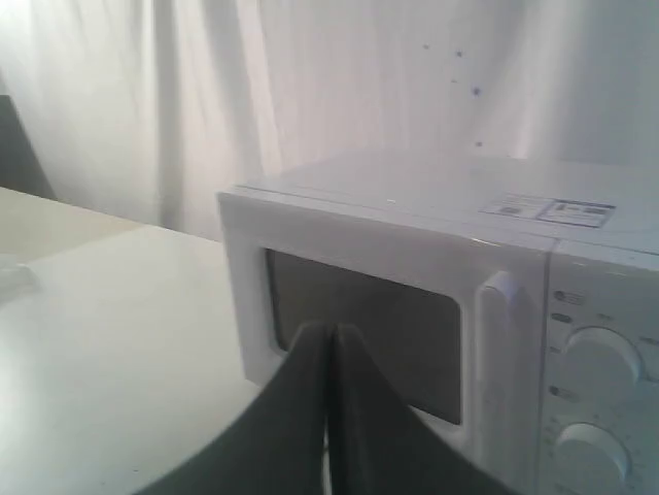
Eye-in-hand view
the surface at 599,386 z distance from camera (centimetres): 32.6
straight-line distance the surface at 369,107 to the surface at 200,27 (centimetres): 45.2
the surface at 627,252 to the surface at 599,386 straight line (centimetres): 9.0
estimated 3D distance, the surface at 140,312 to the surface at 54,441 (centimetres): 29.9
